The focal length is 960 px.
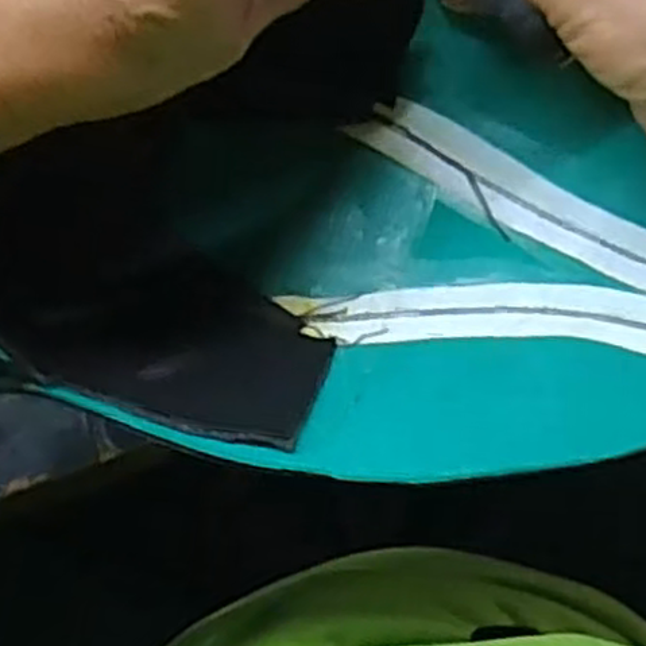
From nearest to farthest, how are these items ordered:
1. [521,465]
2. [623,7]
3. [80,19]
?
[80,19] < [623,7] < [521,465]

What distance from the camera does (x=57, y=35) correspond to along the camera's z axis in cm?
21.9

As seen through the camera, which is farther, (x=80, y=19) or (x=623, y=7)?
(x=623, y=7)

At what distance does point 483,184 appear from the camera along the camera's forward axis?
316 mm

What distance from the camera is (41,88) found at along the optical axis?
0.22 metres

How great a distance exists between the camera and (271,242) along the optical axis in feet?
1.07

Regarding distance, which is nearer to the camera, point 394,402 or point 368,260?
point 394,402

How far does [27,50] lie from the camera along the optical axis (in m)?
0.22

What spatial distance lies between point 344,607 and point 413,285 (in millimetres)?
137

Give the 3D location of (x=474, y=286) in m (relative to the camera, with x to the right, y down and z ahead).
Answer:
(0.048, -0.012, 0.307)

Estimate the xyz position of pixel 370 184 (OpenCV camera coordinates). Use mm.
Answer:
(16, -48, 328)

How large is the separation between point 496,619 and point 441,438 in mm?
125

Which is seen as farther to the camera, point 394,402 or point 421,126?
point 421,126

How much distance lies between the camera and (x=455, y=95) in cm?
32.1

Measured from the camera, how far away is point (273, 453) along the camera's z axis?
0.27 m

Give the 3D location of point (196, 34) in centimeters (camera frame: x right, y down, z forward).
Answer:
(-3.2, -7.2, 23.8)

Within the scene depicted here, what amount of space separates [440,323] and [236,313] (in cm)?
6.5

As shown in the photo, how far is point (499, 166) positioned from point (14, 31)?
16.3 cm

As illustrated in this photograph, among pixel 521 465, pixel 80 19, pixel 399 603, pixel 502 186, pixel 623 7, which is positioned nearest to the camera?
pixel 80 19

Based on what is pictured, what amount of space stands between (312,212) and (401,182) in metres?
0.03

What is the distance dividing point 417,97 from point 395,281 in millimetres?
65

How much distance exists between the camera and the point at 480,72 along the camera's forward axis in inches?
12.45

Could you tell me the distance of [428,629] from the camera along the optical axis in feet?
1.20
